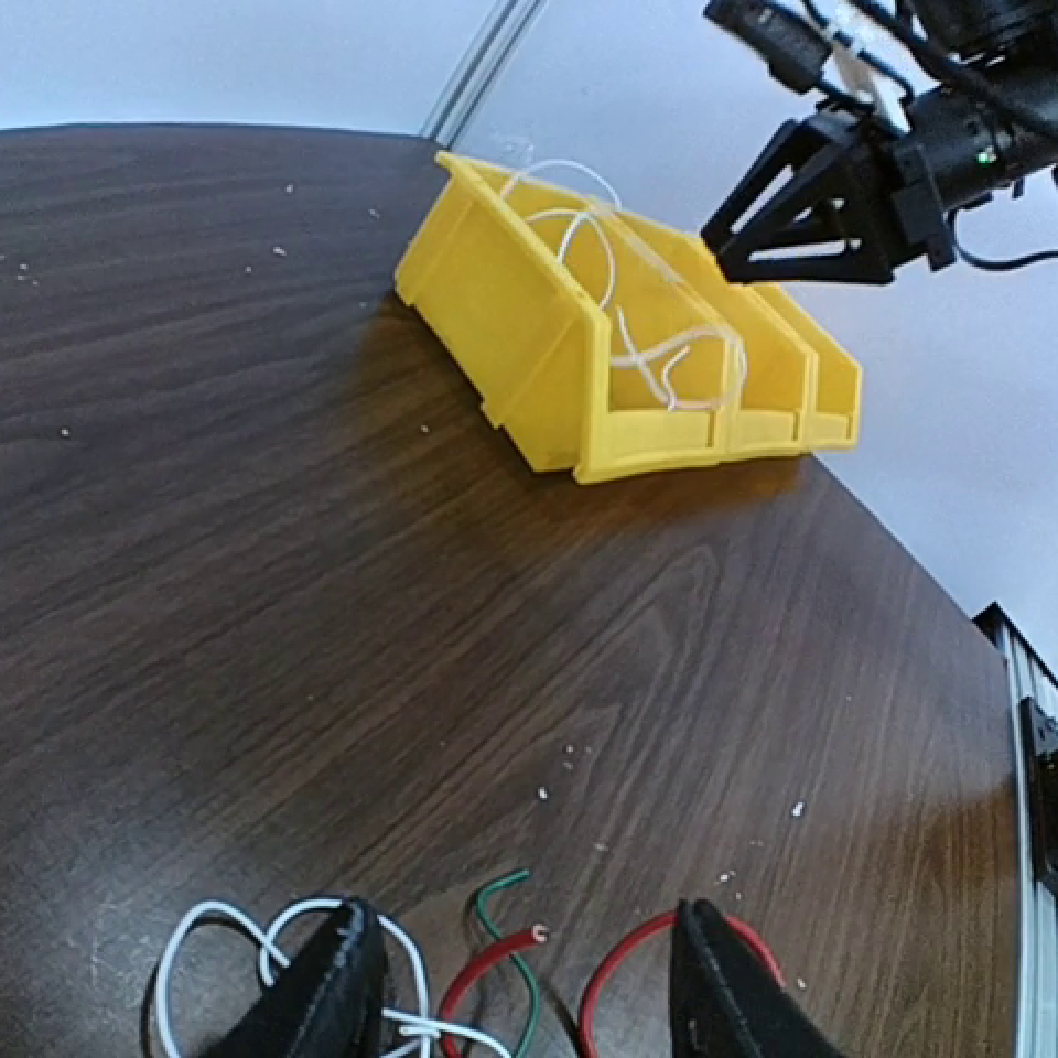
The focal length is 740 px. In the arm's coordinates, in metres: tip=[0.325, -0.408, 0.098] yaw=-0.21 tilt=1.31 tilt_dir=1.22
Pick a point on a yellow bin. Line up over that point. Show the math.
Yellow bin: pixel (516, 314)
Going straight down, the gripper lands at: (341, 1028)
Gap right in the image ≈ 0.009 m
Gap up in the image ≈ 0.272 m
Image right, in the arm's axes = (cos(yaw), sin(yaw)) = (cos(-0.21), sin(-0.21)) = (0.978, -0.208)
Image up, in the arm's axes = (-sin(yaw), cos(yaw)) = (0.208, 0.978)
Move = gap right × image right + gap up × image up = 0.009 × (0.978, -0.208) + 0.272 × (0.208, 0.978) = (0.065, 0.264) m
New position = tip + move = (0.325, -0.408) + (0.065, 0.264) = (0.390, -0.144) m
Distance to move = √(0.065² + 0.264²) = 0.272 m
Lined up to begin with (within 0.02 m)? 0.272 ≥ 0.02, so no
